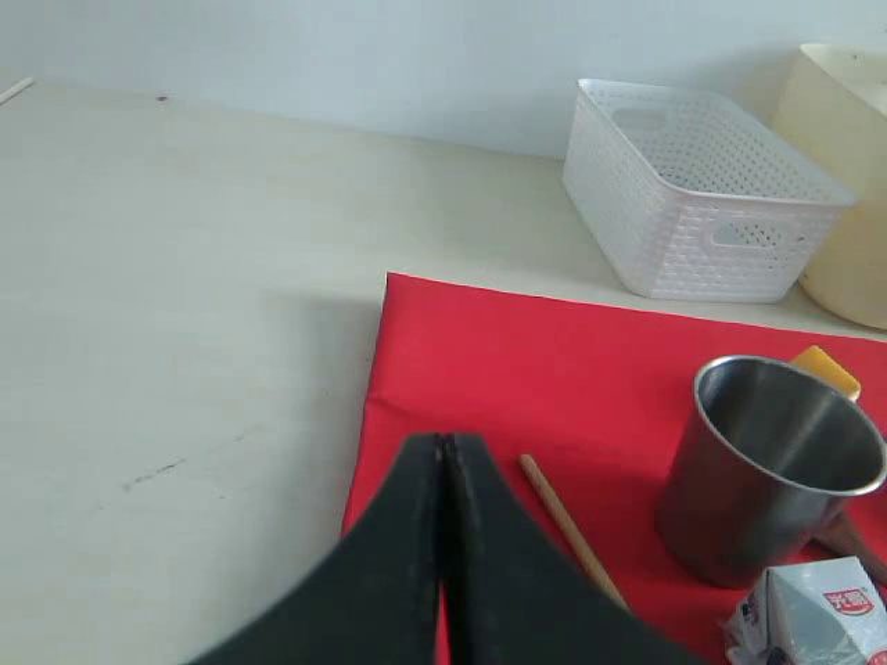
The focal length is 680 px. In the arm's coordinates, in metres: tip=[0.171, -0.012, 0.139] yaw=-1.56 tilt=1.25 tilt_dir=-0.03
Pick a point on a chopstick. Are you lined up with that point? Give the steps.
Chopstick: at (568, 525)
Going straight down, the gripper lands: below the image
Gap right in the image ≈ 0.081 m
Gap up in the image ≈ 0.106 m
Image right, in the arm's axes = (cos(yaw), sin(yaw)) = (cos(-1.56), sin(-1.56)) = (0.011, -1.000)
Image up, in the arm's axes = (-sin(yaw), cos(yaw)) = (1.000, 0.011)
Move = gap right · image right + gap up · image up = 0.081 · (0.011, -1.000) + 0.106 · (1.000, 0.011) = (0.107, -0.080) m
Goal = tip + move = (0.171, -0.012) + (0.107, -0.080) = (0.278, -0.092) m
Distance to move = √(0.107² + (-0.080)²) = 0.134 m
Lined up (within 0.02 m)? 0.134 ≥ 0.02, so no
